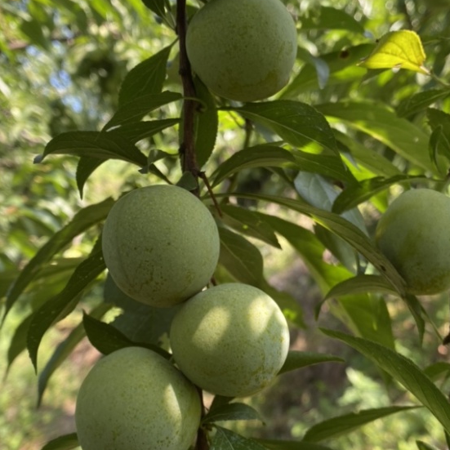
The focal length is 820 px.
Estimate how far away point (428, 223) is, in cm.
33.7
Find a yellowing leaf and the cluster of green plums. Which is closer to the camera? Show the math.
Yellowing leaf: pixel (398, 52), depth ≈ 35.2 cm
Cluster of green plums: pixel (167, 389), depth ≈ 28.9 cm
Compare the depths: 28.9 < 35.2
Closer to the camera: cluster of green plums
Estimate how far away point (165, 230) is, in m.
0.28
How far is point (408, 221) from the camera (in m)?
0.34
